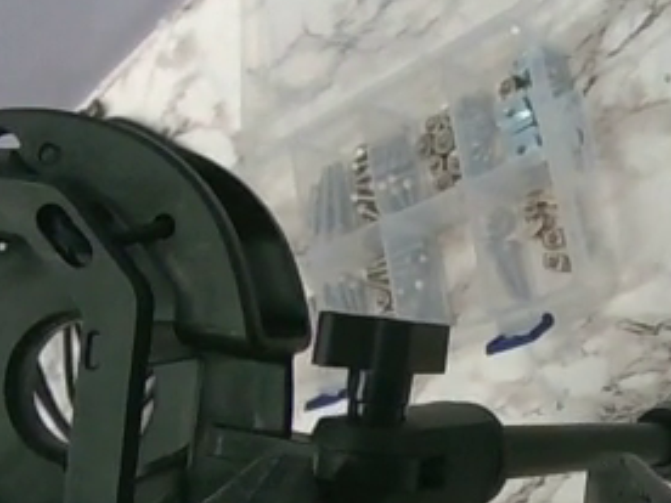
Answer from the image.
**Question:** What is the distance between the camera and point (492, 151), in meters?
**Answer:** 0.468 m

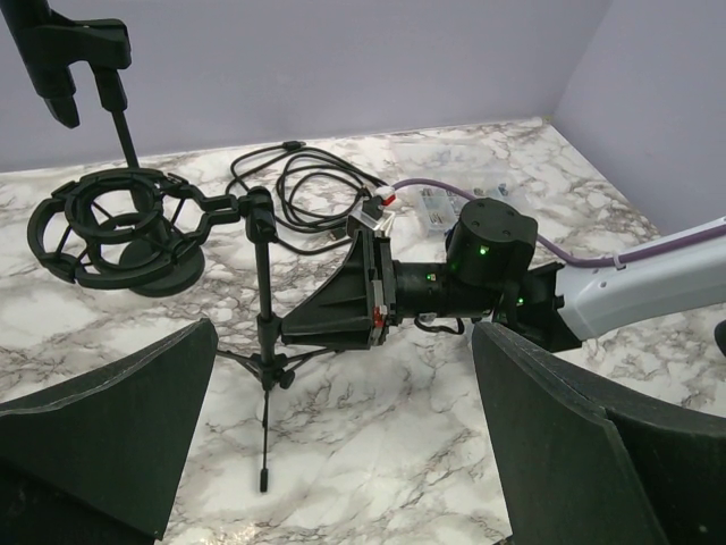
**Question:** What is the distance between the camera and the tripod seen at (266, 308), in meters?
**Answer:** 0.389 m

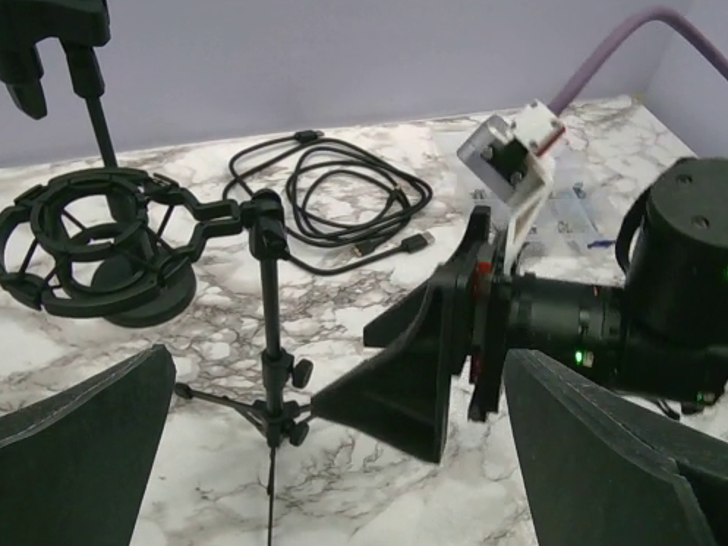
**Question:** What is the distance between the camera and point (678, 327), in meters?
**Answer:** 0.245 m

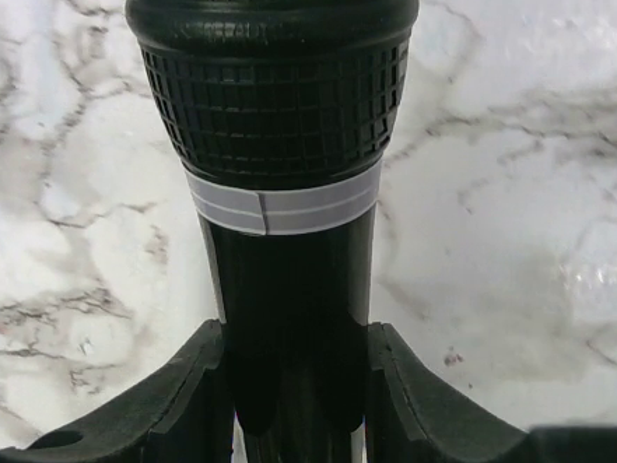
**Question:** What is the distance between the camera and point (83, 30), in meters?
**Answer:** 0.225 m

